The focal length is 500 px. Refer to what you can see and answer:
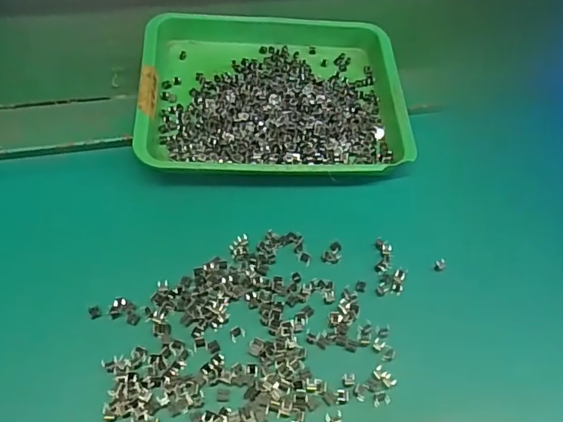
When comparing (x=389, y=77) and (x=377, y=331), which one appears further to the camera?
(x=389, y=77)

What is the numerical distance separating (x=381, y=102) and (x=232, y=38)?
15.0 cm

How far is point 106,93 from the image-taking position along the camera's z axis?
43.4cm

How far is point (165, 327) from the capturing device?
0.31 metres

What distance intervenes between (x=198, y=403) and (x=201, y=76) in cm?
26.9

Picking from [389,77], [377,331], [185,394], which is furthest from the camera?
[389,77]

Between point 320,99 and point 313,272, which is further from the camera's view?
point 320,99

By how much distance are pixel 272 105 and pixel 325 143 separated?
5.4 centimetres

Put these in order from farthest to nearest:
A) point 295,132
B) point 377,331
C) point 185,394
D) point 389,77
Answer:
point 389,77 > point 295,132 > point 377,331 > point 185,394

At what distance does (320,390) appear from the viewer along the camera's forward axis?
28.9 centimetres

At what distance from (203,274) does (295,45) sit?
246 millimetres

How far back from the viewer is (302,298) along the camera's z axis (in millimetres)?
325

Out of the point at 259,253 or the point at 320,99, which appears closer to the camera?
the point at 259,253

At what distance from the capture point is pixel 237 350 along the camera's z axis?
11.82 inches

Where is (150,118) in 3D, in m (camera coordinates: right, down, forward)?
(-0.101, -0.072, 0.384)

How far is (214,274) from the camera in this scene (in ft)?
1.08

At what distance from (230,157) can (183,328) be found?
0.446ft

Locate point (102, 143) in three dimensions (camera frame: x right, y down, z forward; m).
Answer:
(-0.142, -0.053, 0.394)

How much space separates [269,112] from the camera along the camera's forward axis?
399mm

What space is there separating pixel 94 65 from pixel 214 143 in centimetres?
15.8

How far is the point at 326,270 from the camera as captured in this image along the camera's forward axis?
341 millimetres

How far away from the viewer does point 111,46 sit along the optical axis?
47.5cm

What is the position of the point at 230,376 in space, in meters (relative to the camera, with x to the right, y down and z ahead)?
(-0.030, 0.096, 0.289)
